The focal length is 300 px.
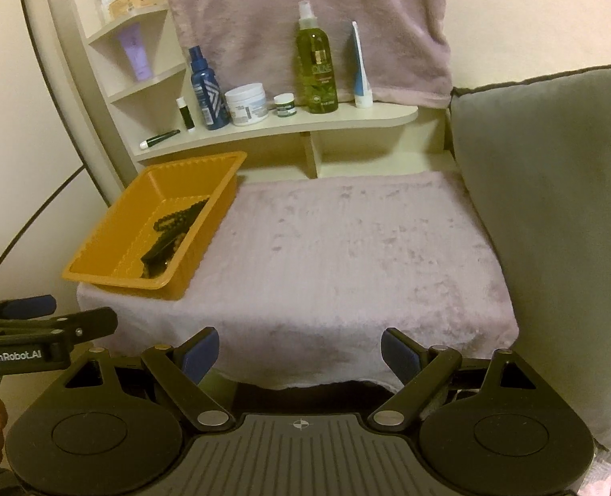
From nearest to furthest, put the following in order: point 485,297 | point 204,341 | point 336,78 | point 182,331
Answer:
point 204,341
point 485,297
point 182,331
point 336,78

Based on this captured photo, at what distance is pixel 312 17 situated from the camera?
320 millimetres

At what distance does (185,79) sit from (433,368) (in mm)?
558

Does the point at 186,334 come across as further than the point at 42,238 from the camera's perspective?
No

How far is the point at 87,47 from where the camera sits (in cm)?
30.9

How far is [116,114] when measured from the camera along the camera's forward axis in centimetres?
40.9

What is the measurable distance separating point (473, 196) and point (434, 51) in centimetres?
22.4

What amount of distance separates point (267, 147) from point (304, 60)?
0.626 ft

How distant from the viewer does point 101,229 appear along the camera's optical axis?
367 millimetres

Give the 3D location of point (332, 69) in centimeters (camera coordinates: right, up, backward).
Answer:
(4.0, 25.4, -37.3)

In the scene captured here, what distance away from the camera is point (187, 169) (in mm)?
449

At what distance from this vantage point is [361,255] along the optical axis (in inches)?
12.89

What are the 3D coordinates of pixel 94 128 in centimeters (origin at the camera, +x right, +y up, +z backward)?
(-46.0, 26.9, -49.8)

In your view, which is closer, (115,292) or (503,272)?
(503,272)

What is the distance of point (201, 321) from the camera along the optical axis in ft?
1.030

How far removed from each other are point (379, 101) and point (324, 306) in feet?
1.073

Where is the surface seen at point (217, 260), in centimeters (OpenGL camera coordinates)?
(-10.9, -1.5, -36.0)

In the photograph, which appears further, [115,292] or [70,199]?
[70,199]

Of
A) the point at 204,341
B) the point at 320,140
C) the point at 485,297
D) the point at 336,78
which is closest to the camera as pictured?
the point at 204,341

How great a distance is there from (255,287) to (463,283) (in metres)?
0.221

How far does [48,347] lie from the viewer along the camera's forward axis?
4.04 inches

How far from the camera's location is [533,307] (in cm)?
23.2

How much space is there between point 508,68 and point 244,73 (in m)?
0.448
